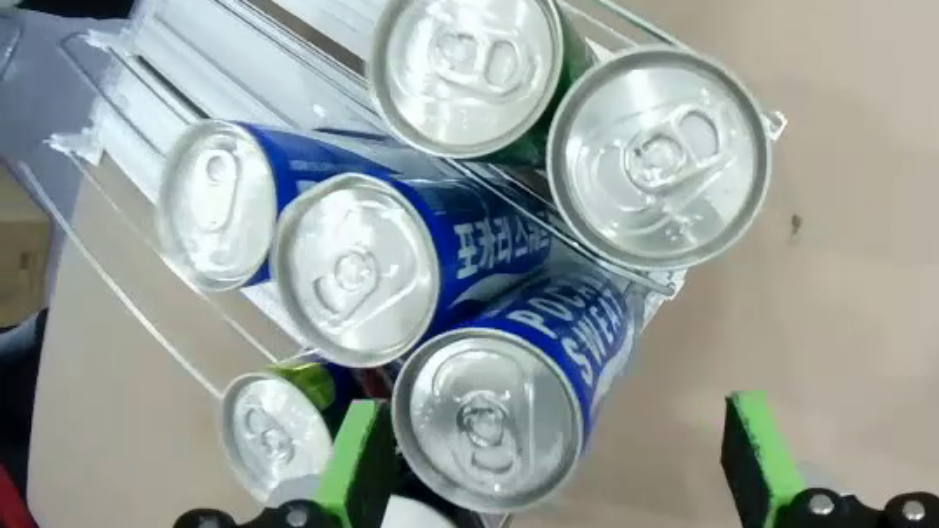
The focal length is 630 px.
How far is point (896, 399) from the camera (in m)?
0.267
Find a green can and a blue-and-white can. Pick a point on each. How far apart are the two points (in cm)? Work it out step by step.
Green can: pixel (474, 61), depth ~ 15.1 cm
Blue-and-white can: pixel (497, 399), depth ~ 15.4 cm
Gap across the image ~ 8.5 cm
Depth gap = 15.4 - 15.1 = 0.3 cm
Straight-line distance = sqrt(gap across the image**2 + depth gap**2) = sqrt(8.5**2 + 0.3**2) = 8.5 cm
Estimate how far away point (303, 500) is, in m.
0.098
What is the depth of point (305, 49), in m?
0.311
